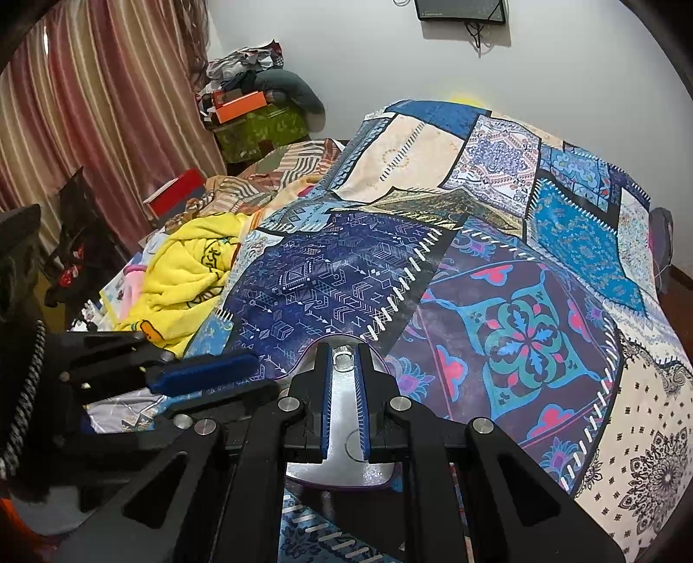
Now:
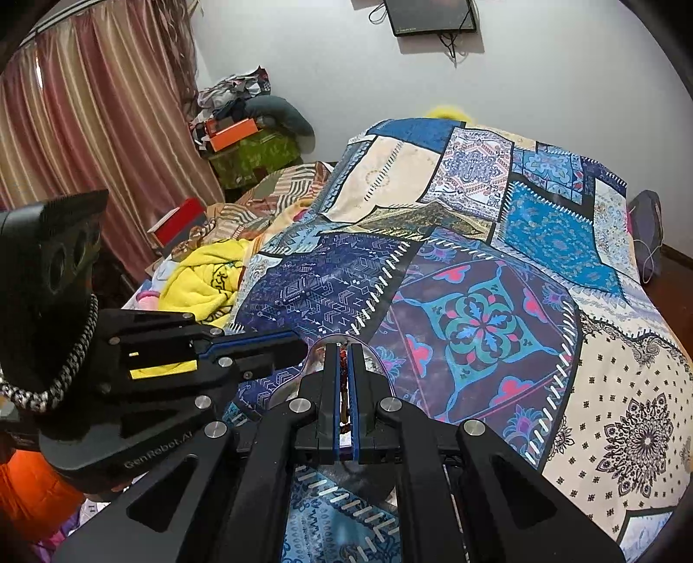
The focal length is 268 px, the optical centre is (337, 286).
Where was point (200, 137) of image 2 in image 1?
[206, 109]
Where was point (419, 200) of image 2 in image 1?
[441, 186]
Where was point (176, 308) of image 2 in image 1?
[162, 286]
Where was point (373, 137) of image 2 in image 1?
[392, 115]
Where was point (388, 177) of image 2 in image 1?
[407, 158]
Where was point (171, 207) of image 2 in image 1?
[170, 178]
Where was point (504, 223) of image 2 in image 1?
[532, 221]
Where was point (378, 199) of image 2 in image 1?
[395, 180]
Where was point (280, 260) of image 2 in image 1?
[281, 238]
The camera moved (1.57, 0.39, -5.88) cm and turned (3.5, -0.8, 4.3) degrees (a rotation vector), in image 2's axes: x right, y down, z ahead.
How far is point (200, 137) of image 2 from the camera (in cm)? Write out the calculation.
Same point in image 1: (206, 109)
Lens distortion: too large to triangulate
Depth by eye ≈ 141.9 cm
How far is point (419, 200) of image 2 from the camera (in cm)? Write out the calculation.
Same point in image 1: (441, 186)
Lens distortion: too large to triangulate
Depth by eye ≈ 49.5 cm
